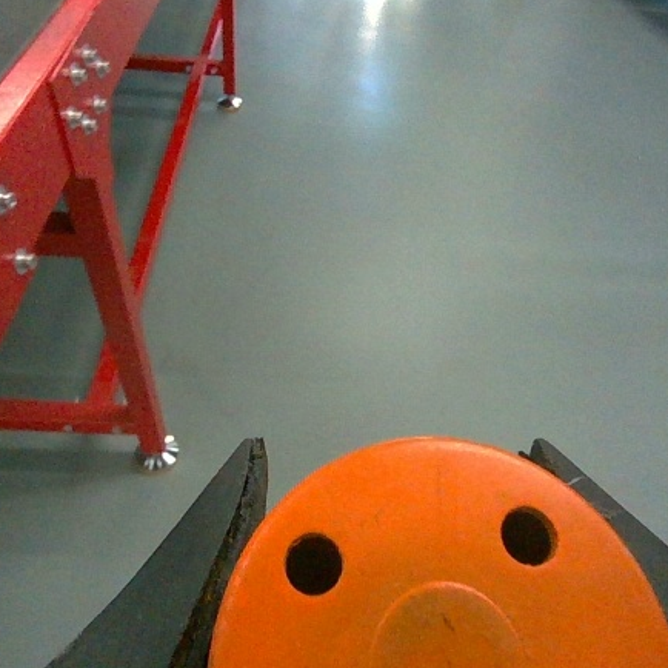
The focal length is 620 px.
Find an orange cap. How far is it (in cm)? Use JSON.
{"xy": [445, 573], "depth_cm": 6.2}
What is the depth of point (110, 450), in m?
1.208
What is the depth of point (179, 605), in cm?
6.3
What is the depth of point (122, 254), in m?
0.787
